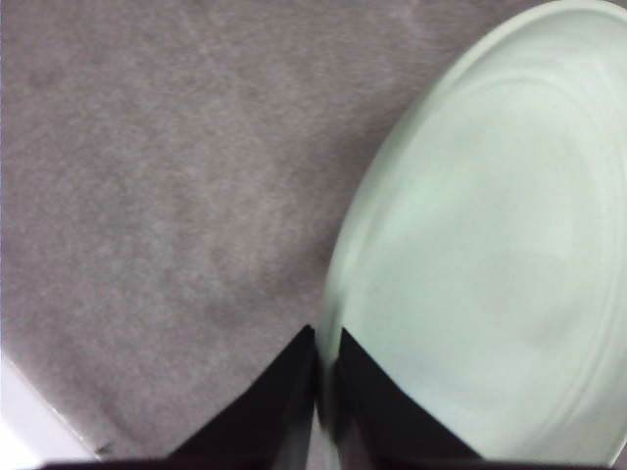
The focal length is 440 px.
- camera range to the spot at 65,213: 19.1 cm.
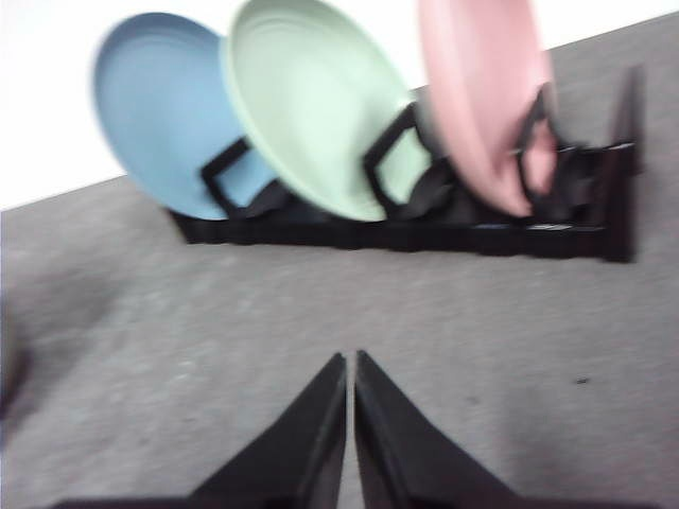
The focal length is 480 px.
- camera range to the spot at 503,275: 31.4 cm.
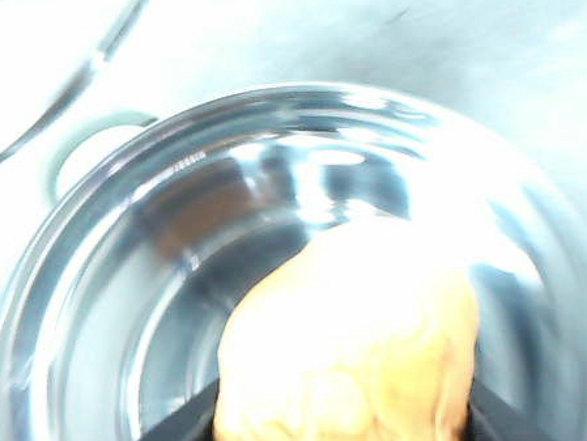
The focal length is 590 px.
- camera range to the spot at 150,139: 27.7 cm.
